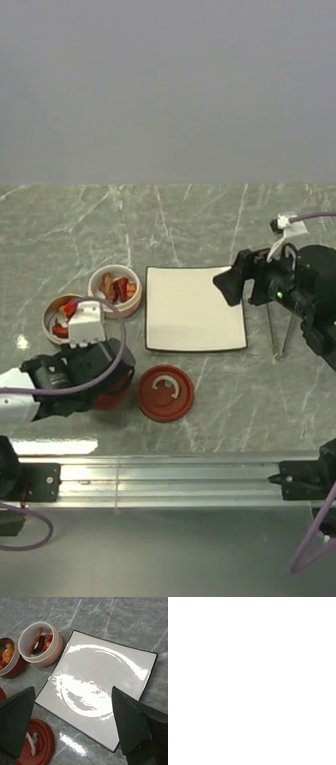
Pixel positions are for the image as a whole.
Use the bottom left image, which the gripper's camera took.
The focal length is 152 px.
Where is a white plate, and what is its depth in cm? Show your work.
Pixel: (105, 669)
Edge pixels: (74, 727), (114, 643)
Size in the image = √((114 - 74)² + (727 - 643)²) = 93 px
Physical size ≈ 21.2 cm
Distance = focal length · physical size / size in the image = 152 · 21.2 / 93 = 34.6 cm
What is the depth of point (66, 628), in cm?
44.2
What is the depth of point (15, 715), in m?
0.104
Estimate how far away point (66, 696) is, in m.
0.357
